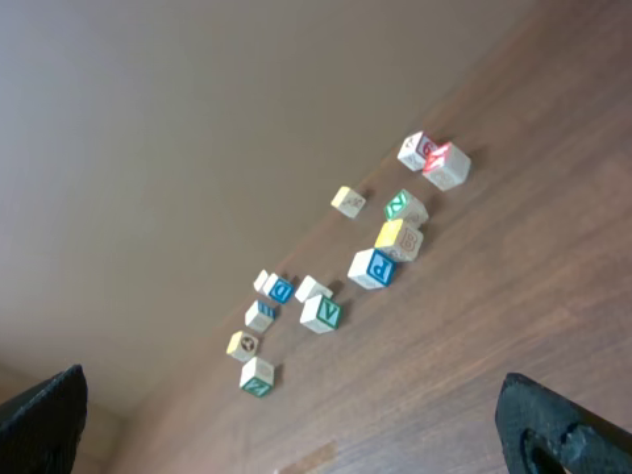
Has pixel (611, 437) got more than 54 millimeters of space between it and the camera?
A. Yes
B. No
A
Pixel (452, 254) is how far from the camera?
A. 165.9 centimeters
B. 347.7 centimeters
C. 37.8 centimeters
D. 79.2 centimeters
C
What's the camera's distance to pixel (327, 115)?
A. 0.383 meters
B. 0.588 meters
B
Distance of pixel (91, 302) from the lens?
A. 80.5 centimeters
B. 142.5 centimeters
A
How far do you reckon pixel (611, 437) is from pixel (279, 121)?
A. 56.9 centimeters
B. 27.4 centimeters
A
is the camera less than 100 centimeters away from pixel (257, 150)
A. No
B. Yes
B
